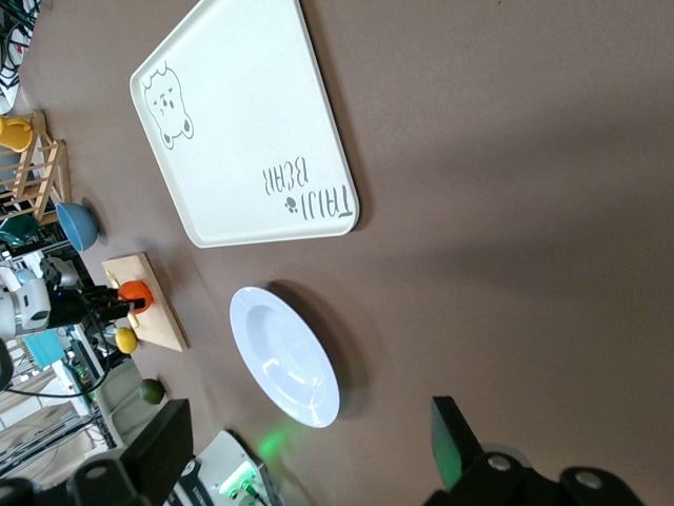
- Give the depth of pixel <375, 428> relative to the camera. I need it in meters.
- The range from the camera to pixel <375, 428> is 0.531 metres.
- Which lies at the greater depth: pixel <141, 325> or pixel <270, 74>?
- Comparing pixel <270, 74> and pixel <141, 325>, the more distant object is pixel <141, 325>.
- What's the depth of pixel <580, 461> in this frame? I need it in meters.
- From where the picture was taken, pixel <580, 461> is about 0.336 metres away.
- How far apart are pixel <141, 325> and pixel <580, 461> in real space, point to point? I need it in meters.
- Pixel <141, 325> and pixel <580, 461> sit about 1.038 metres from each other.
